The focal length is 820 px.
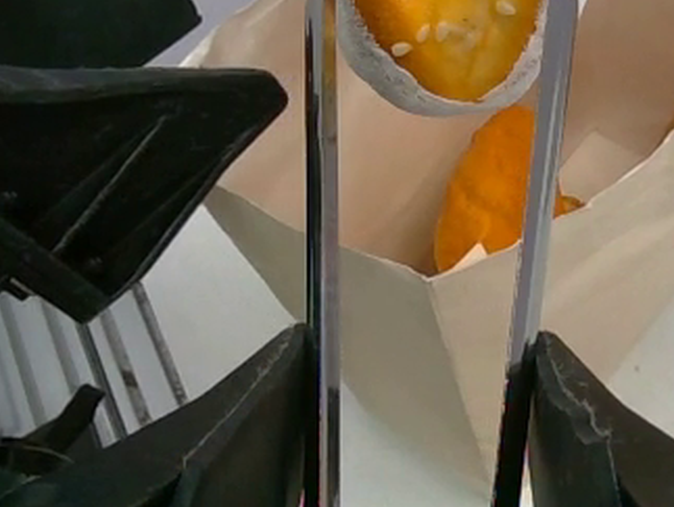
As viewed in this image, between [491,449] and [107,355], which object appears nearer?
[491,449]

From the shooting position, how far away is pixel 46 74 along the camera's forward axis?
0.695 feet

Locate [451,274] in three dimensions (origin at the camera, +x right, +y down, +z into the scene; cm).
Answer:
(3.2, 0.6, 22.6)

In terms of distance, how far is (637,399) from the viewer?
0.486m

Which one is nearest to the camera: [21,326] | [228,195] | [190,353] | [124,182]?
[124,182]

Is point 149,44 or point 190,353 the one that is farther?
point 190,353

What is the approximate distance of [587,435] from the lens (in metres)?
0.092

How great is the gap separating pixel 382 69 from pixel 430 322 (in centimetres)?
9.2

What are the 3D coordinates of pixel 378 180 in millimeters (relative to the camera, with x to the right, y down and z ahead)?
(20, -34, 382)

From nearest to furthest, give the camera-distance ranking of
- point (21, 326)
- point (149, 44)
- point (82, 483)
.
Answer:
point (82, 483) < point (149, 44) < point (21, 326)

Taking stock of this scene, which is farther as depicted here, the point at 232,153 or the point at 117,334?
the point at 117,334

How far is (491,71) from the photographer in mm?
180

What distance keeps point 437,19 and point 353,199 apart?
0.203 m

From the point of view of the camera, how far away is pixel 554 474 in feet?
0.368

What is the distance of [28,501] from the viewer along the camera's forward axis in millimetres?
79

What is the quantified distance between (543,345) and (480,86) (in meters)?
0.073

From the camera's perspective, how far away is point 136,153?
0.754ft

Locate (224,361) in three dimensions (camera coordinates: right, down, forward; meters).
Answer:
(-0.076, 0.075, 0.582)

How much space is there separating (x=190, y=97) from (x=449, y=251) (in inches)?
7.37

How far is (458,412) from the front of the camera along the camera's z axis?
1.057 feet

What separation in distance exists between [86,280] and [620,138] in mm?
386

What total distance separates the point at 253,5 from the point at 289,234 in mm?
95

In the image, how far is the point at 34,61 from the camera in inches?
11.49
